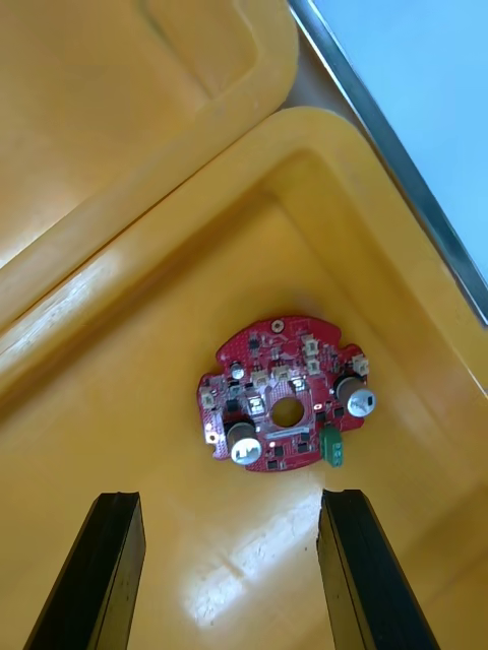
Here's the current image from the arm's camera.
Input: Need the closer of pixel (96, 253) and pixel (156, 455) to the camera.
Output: pixel (96, 253)
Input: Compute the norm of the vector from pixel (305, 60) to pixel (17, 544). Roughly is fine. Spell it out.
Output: twenty-nine centimetres
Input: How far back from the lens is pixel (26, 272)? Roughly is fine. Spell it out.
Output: thirteen centimetres
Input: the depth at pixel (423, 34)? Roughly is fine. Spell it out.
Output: twenty centimetres
